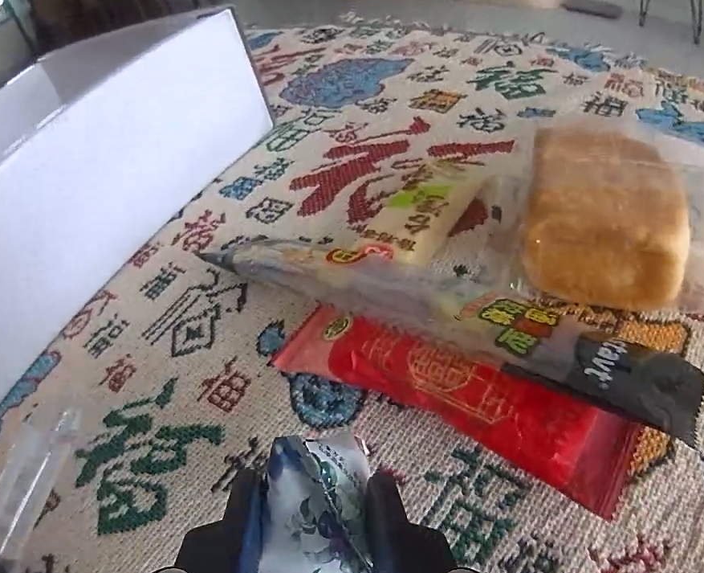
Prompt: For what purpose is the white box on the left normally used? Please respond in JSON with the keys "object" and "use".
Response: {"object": "white box", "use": "holding or storing items"}

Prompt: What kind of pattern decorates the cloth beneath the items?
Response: Multicoloured Chinese characters

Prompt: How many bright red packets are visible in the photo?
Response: There is one bright red packet.

Prompt: farther from camera: the patterned cloth located at (677, 550) than the wrapped bread loaf located at (605, 221)? Reply YES or NO.
Response: NO.

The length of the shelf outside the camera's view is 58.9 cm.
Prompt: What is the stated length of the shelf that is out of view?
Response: 58.9 cm

Prompt: What is the depth value of the white box located at (11, 245)? No need to be exact. Reply in plain English.
Response: Around 209 mm.

